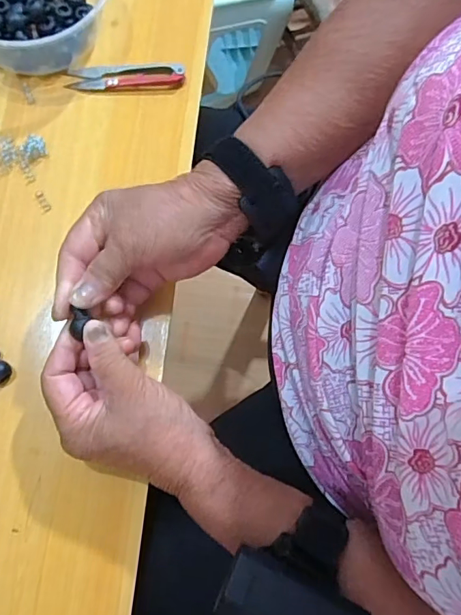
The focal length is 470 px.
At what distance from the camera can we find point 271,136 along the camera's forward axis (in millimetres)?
300

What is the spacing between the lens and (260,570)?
0.754 feet

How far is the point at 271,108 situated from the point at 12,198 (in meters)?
0.22

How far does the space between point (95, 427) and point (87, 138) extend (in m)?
0.26

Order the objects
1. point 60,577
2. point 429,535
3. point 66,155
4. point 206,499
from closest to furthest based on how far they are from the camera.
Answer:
1. point 429,535
2. point 206,499
3. point 60,577
4. point 66,155

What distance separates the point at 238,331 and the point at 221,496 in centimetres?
61.0

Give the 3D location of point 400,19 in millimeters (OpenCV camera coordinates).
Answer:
(90, -156, 280)

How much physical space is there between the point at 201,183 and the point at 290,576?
0.23m

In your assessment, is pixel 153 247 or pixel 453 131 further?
pixel 153 247

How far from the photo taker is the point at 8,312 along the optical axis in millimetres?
355

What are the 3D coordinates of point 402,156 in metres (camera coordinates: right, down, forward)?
(0.075, -0.066, 0.225)

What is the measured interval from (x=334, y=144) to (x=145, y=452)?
221 millimetres

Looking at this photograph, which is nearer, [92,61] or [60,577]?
[60,577]

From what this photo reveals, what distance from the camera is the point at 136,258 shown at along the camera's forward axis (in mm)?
294

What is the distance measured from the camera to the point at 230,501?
26.8cm

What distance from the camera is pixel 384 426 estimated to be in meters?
0.23

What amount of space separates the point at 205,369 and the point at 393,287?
65.8 cm

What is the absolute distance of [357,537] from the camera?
27.0 centimetres

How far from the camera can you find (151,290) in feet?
1.14

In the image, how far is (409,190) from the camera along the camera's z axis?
22.2cm

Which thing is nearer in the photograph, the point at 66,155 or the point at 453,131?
the point at 453,131

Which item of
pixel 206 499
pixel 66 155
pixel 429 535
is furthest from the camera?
pixel 66 155

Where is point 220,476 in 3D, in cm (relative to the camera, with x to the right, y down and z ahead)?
(-0.7, 10.2, 27.5)
